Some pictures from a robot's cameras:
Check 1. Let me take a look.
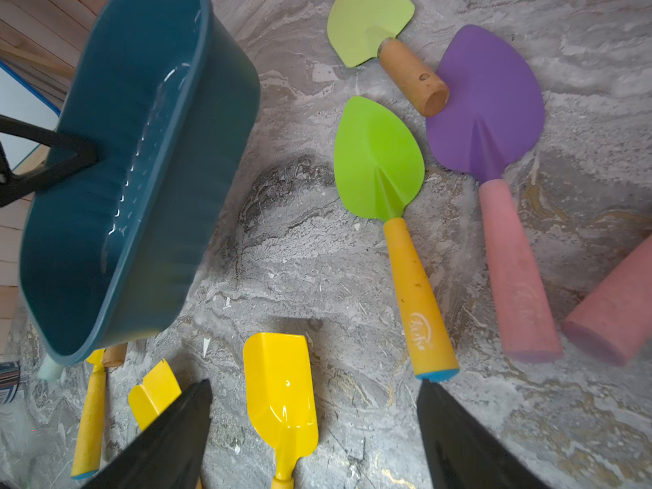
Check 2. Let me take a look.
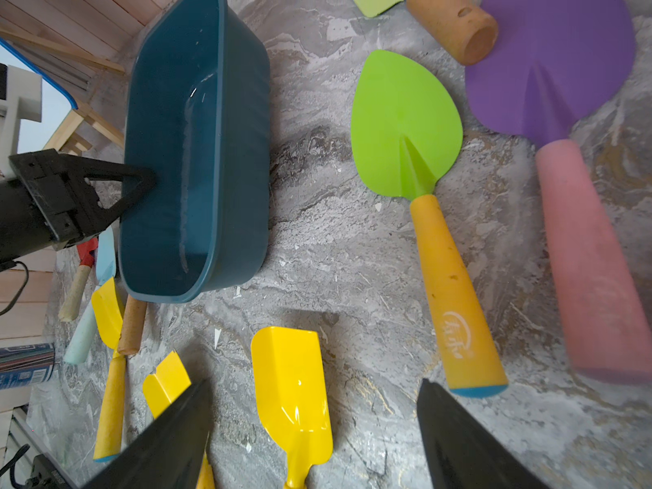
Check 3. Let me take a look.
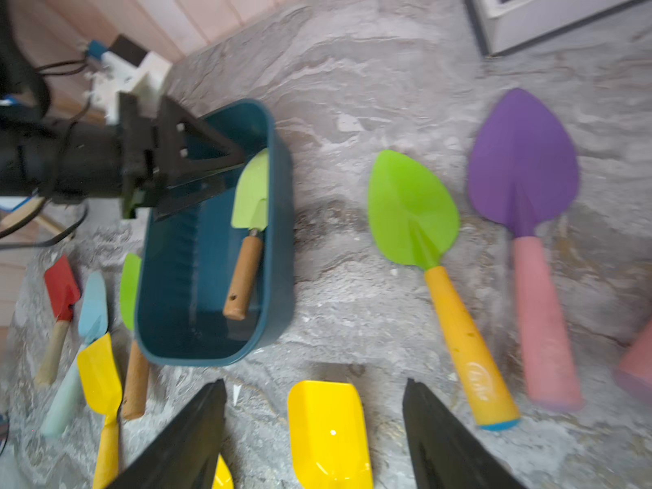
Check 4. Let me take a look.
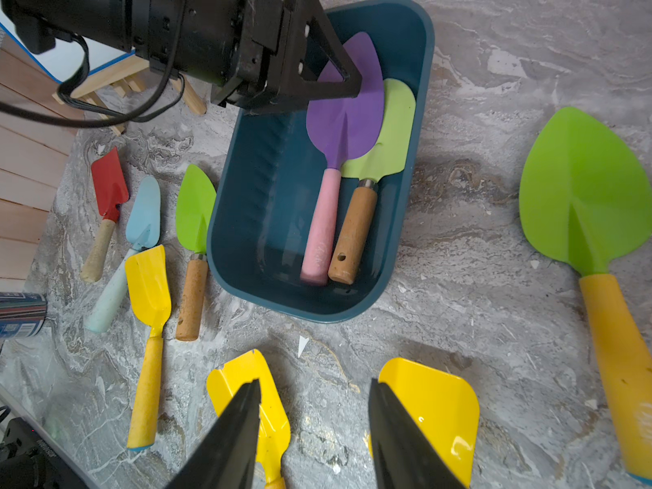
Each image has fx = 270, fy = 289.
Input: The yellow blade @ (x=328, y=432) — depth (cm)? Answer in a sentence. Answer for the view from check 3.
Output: The z-distance from the camera to the yellow blade @ (x=328, y=432) is 23.2 cm.
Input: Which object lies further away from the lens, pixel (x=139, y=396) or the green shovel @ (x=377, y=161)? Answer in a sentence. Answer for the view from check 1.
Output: Of pixel (x=139, y=396) and the green shovel @ (x=377, y=161), the camera is farther from pixel (x=139, y=396).
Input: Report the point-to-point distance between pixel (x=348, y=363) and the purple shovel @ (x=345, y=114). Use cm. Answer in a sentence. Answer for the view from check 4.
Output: Taking depth into account, pixel (x=348, y=363) and the purple shovel @ (x=345, y=114) are 21.7 cm apart.
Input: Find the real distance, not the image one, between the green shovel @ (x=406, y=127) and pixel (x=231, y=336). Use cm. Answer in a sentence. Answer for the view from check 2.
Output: The distance of the green shovel @ (x=406, y=127) from pixel (x=231, y=336) is about 23.0 cm.
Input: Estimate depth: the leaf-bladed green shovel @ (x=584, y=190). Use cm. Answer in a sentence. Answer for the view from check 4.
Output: The leaf-bladed green shovel @ (x=584, y=190) has a depth from the camera of 20.1 cm.
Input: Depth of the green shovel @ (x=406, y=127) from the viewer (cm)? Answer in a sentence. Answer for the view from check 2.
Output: Seen from the camera, the green shovel @ (x=406, y=127) lies at a depth of 19.5 cm.
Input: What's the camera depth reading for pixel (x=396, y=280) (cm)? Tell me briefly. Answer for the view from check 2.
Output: Pixel (x=396, y=280) lies at roughly 19.1 cm from the camera.
